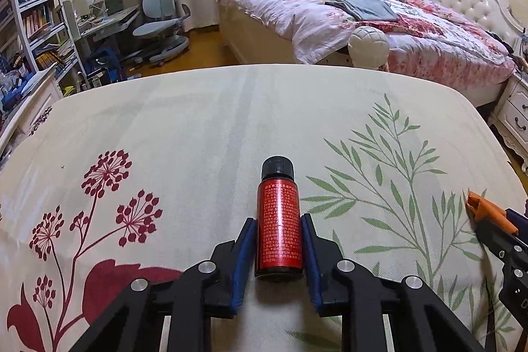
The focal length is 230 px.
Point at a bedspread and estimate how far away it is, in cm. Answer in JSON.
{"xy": [436, 45], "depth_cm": 51.1}
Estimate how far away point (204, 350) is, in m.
0.041
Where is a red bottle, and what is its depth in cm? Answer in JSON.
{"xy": [279, 259], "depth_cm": 9.2}
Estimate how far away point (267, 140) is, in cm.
17.6
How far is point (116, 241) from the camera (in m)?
0.120
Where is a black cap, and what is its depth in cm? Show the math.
Position in the image: (277, 165)
Edges: (262, 168), (293, 168)
Apparent size = 293 - 262 = 31 px
Real size ≈ 1.8 cm
Depth = focal length * real size / apparent size = 230 * 1.8 / 31 = 13.4 cm
